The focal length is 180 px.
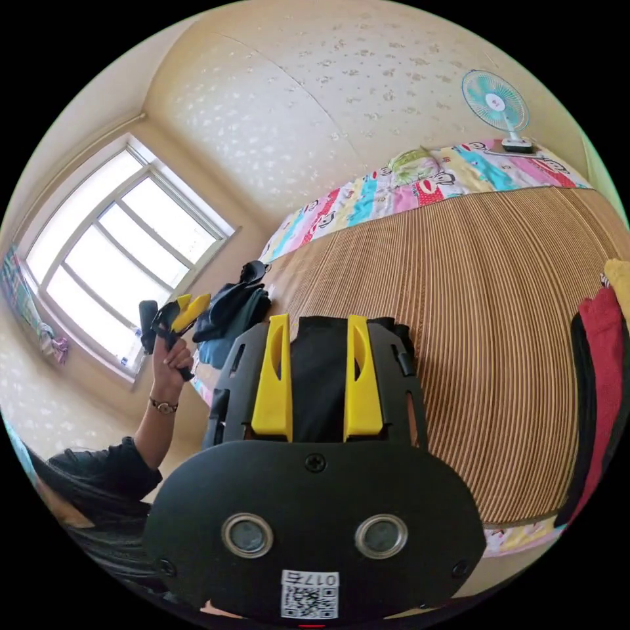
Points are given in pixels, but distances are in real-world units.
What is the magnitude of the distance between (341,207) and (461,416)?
1.104 m

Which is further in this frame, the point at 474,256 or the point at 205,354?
the point at 205,354

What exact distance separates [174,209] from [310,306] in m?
2.057

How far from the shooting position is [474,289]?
0.881 feet

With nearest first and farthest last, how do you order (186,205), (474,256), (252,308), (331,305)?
1. (474,256)
2. (331,305)
3. (252,308)
4. (186,205)

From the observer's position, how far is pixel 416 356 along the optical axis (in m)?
0.284

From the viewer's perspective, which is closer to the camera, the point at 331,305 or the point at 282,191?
the point at 331,305

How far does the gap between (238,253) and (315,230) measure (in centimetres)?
110.5

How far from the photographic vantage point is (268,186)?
1405mm

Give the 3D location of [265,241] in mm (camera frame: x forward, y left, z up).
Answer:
(1864, 535, 891)

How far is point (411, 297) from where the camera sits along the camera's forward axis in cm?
35.7

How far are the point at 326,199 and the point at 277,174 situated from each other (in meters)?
0.538

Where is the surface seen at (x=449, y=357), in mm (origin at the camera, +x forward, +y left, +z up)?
(247, -220, -56)

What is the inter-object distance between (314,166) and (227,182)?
99.4 centimetres

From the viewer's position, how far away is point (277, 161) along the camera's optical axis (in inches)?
45.69

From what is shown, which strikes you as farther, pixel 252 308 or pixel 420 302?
pixel 252 308

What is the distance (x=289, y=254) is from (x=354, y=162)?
2.871 feet

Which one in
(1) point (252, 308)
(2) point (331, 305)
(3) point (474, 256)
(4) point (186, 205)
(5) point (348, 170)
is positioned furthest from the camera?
(4) point (186, 205)

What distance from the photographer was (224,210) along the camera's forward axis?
5.184 ft

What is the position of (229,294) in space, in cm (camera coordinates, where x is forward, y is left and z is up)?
(67.1, 33.3, 11.0)

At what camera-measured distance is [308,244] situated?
2.898 ft

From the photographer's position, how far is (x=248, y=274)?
1129 millimetres

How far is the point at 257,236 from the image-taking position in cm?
181.2
